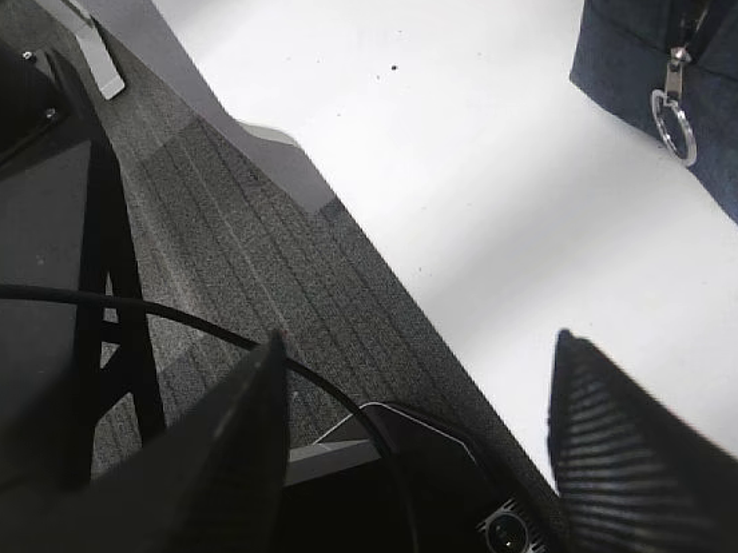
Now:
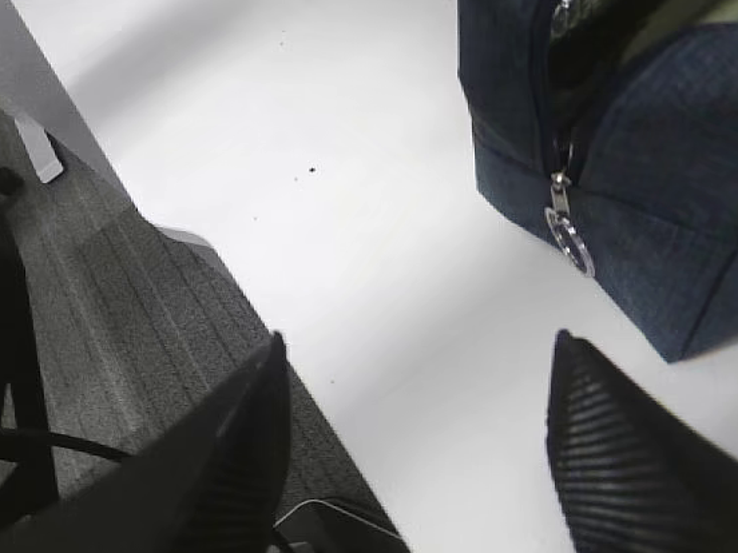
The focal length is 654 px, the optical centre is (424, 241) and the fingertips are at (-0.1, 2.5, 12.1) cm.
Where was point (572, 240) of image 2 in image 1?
[679, 124]
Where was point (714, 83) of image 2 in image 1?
out of view
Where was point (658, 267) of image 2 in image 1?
out of view
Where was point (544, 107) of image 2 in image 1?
out of view
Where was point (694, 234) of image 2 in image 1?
out of view
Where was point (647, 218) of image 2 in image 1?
out of view
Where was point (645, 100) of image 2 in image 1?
out of view
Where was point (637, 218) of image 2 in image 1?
out of view
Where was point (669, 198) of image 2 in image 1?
out of view
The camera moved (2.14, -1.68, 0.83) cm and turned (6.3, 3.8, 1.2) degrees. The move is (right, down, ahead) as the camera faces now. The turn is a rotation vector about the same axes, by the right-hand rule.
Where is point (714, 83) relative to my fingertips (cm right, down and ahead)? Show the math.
Match in image 1: out of view, so can't triangulate
Depth by eye ~ 16.7 cm
Right of the camera = (x - centre x) * depth / focal length = (714 - 424) * 16.7 / 654 = 7.4 cm
Down from the camera = (y - centre y) * depth / focal length = (83 - 241) * 16.7 / 654 = -4.0 cm
Offset = (right, down, depth) - fingertips = (7.4, -4.0, 16.7) - (-0.1, 2.5, 12.1) = (7.5, -6.5, 4.6) cm
Would closing now pinch that exact spot? no
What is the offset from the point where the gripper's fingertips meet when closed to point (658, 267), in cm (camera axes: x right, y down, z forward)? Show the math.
Match in image 1: out of view, so can't triangulate
Depth by eye ~ 23.1 cm
Right of the camera = (x - centre x) * depth / focal length = (658 - 424) * 23.1 / 654 = 8.3 cm
Down from the camera = (y - centre y) * depth / focal length = (267 - 241) * 23.1 / 654 = 0.9 cm
Offset = (right, down, depth) - fingertips = (8.3, 0.9, 23.1) - (-0.1, 2.5, 12.1) = (8.4, -1.6, 11.0) cm
Would closing now pinch that exact spot? no
